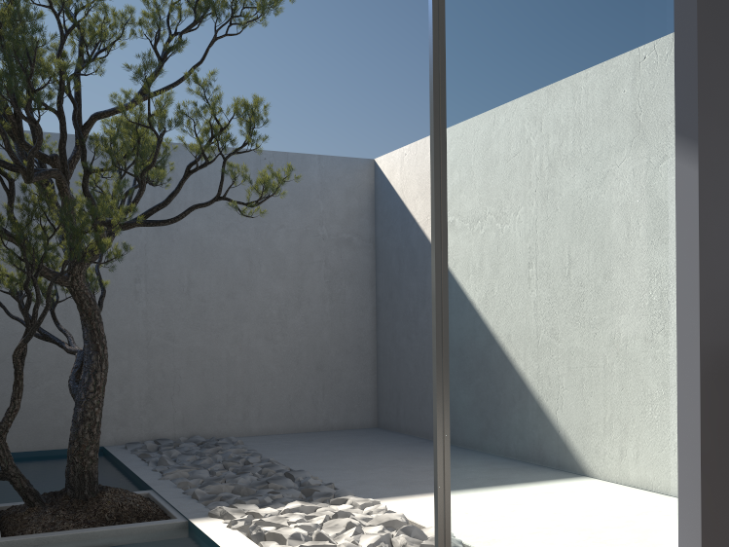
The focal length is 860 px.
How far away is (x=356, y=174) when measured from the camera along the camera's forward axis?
8.84 meters

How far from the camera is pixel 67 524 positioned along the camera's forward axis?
14.8ft

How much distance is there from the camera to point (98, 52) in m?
4.66

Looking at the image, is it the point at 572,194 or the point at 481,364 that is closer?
the point at 481,364

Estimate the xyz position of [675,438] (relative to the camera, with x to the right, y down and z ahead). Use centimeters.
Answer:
(103, 54, 279)

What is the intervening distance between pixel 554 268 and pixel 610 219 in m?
0.27

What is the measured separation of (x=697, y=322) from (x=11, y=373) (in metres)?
6.23

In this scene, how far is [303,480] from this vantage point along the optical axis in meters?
5.59

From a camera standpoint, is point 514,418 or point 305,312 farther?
point 305,312

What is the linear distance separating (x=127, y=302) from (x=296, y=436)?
199 centimetres

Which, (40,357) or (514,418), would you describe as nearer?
(514,418)

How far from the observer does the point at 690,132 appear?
9.07ft

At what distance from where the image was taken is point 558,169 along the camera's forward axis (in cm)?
265

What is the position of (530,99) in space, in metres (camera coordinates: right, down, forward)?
(0.50, -0.52, 2.62)

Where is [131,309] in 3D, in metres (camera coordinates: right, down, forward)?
(-2.10, 0.33, 7.83)

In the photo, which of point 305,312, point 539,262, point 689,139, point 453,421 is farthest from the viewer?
point 305,312

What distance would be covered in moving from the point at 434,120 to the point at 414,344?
225 inches

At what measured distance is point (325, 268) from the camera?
8.63 meters

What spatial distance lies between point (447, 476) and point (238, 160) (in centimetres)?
632

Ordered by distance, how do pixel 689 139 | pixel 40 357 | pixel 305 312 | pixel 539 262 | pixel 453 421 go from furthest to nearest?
pixel 305 312
pixel 40 357
pixel 689 139
pixel 539 262
pixel 453 421

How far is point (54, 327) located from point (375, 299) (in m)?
3.09

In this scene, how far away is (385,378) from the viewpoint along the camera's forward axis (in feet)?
28.2

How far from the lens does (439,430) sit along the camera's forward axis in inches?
94.8
